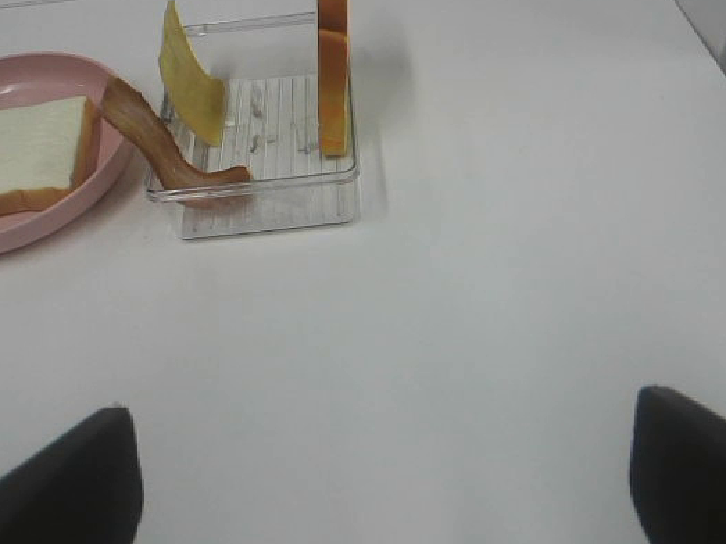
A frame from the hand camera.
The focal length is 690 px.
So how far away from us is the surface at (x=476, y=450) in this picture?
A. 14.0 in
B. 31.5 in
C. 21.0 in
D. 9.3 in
A. 14.0 in
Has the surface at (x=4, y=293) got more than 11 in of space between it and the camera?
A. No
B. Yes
B. Yes
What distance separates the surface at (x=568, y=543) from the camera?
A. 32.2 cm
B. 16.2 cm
A. 32.2 cm
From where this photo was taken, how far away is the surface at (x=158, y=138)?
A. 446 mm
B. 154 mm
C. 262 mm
A. 446 mm
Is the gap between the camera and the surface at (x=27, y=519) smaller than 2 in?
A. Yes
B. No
B. No
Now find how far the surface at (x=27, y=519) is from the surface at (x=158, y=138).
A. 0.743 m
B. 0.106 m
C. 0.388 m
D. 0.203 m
C. 0.388 m
